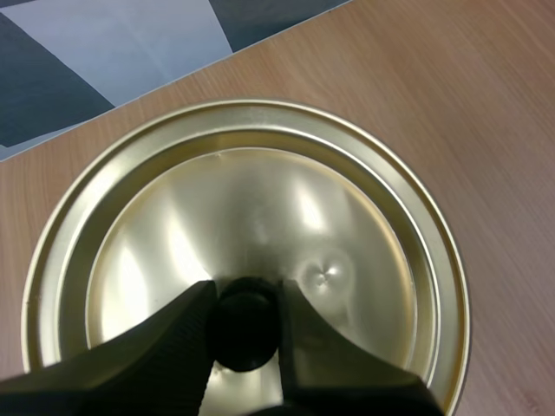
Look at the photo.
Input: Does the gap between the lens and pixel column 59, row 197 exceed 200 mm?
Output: yes
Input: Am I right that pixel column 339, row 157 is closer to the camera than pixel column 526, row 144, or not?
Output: yes
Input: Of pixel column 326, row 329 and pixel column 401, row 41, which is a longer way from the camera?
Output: pixel column 401, row 41
